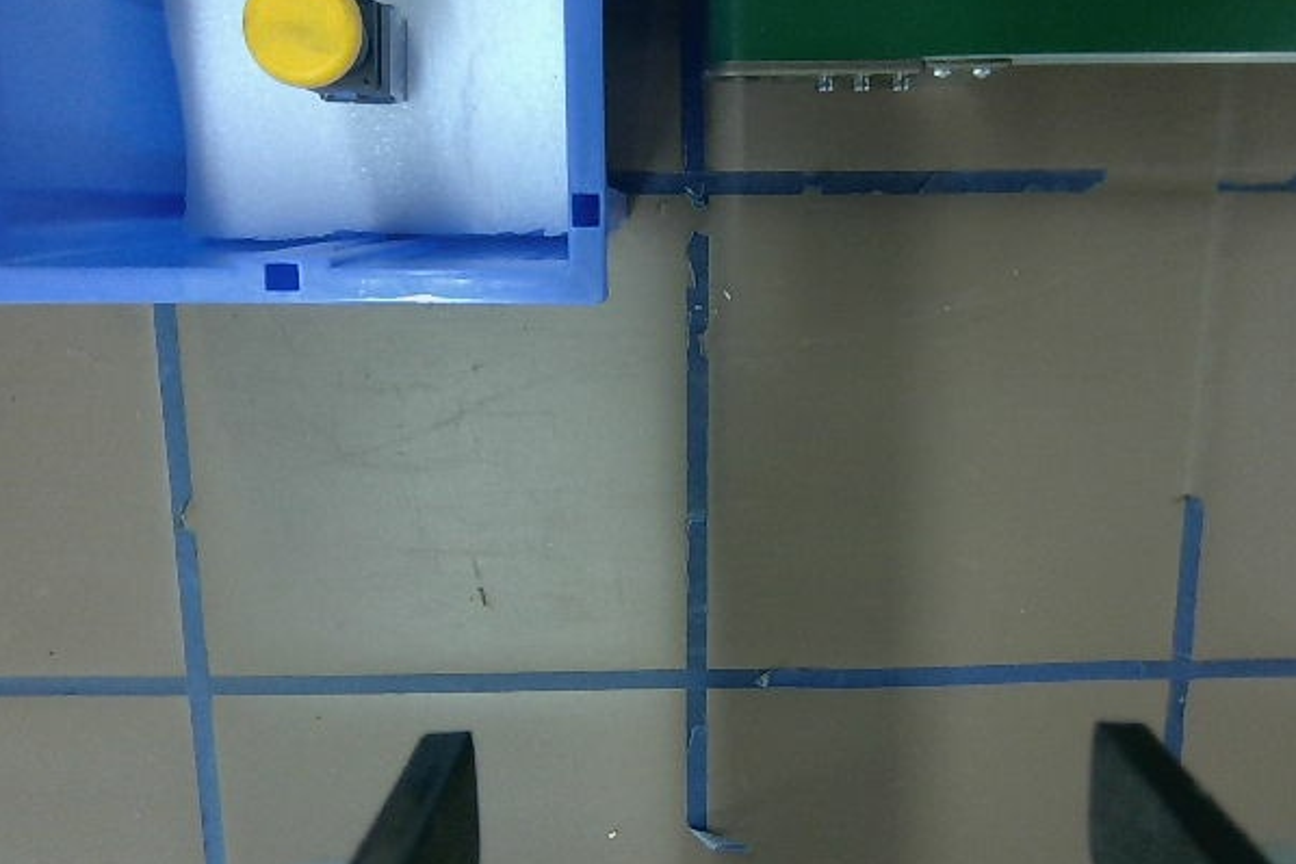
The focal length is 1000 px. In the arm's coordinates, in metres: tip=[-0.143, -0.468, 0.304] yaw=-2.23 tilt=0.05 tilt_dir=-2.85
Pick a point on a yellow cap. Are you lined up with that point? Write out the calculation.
Yellow cap: at (304, 24)
Going straight down, the gripper lands at: (703, 420)
Gap right in the image ~ -0.133 m
Gap up in the image ~ 0.155 m
Image right, in the arm's axes = (cos(yaw), sin(yaw)) = (cos(-2.23), sin(-2.23)) = (-0.612, -0.790)
Image up, in the arm's axes = (-sin(yaw), cos(yaw)) = (0.790, -0.612)
Move = gap right * image right + gap up * image up = -0.133 * (-0.612, -0.790) + 0.155 * (0.790, -0.612) = (0.204, 0.010) m
Goal = tip + move = (-0.143, -0.468) + (0.204, 0.010) = (0.061, -0.458) m
Distance to move = sqrt(0.204**2 + 0.010**2) = 0.204 m
Lined up (within 0.02 m)? 0.204 >= 0.02, so no
